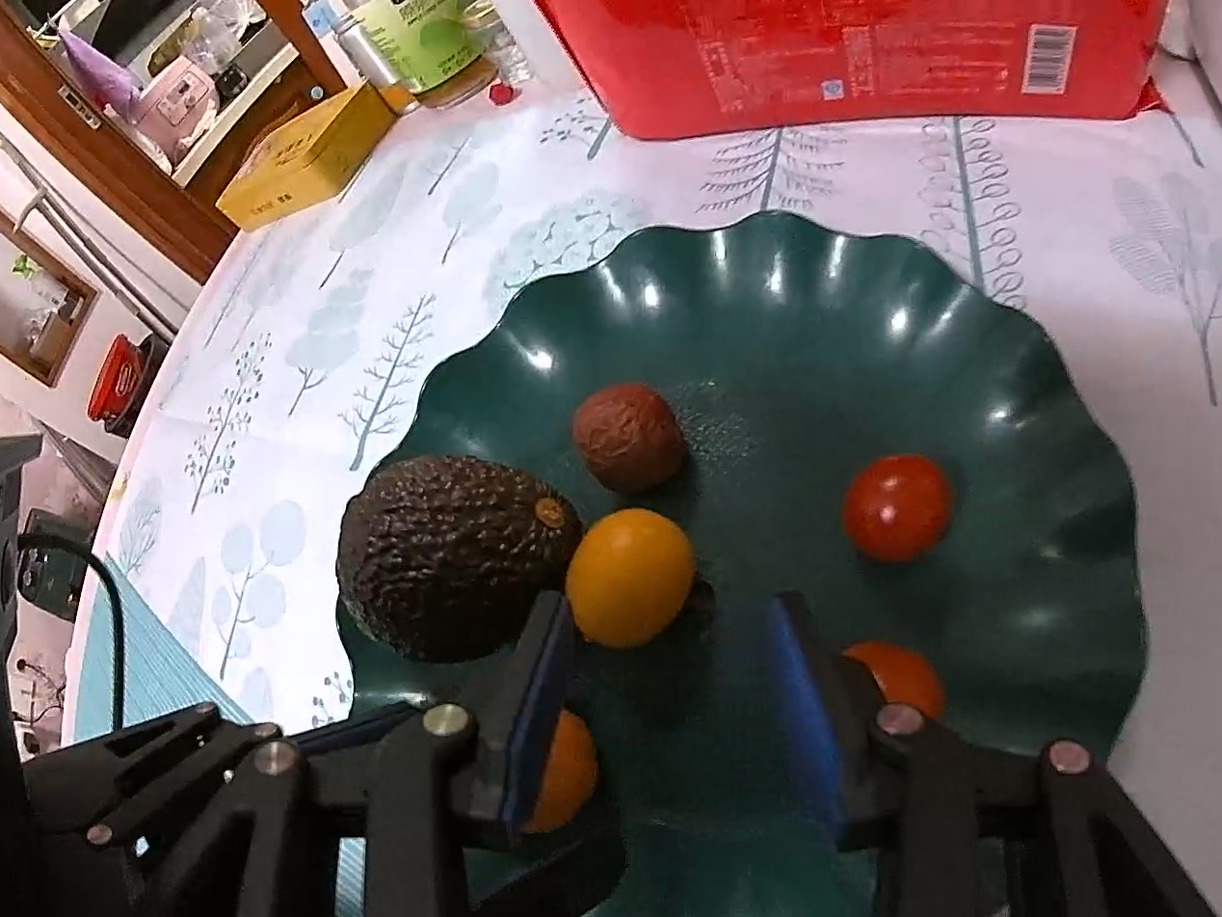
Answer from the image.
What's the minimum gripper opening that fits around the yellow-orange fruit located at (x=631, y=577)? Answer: about 3.1 centimeters
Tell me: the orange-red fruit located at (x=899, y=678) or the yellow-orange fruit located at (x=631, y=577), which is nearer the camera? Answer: the orange-red fruit
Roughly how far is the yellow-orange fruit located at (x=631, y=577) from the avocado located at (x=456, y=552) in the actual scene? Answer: about 4.4 centimeters
